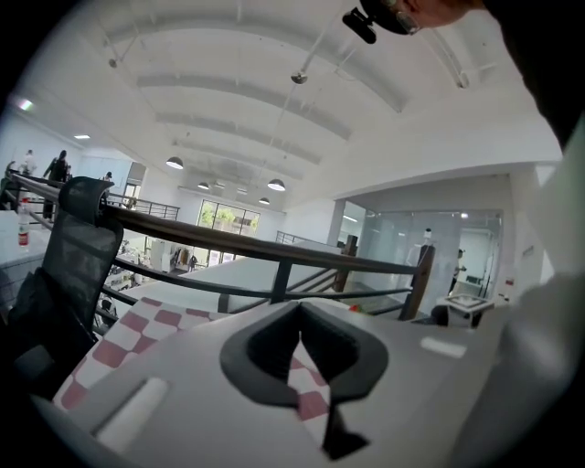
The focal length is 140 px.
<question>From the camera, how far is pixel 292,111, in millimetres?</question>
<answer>The camera is 2287 millimetres from pixel 292,111.</answer>
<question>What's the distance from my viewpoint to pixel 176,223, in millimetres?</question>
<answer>415 millimetres from the camera.</answer>
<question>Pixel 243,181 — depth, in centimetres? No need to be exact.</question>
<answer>Somewhere near 523 centimetres.</answer>
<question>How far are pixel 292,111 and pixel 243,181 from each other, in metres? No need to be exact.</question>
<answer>Straight line: 3.61 metres.</answer>
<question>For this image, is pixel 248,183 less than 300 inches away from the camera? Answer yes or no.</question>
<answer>yes</answer>
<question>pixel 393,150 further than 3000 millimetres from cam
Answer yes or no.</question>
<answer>no</answer>
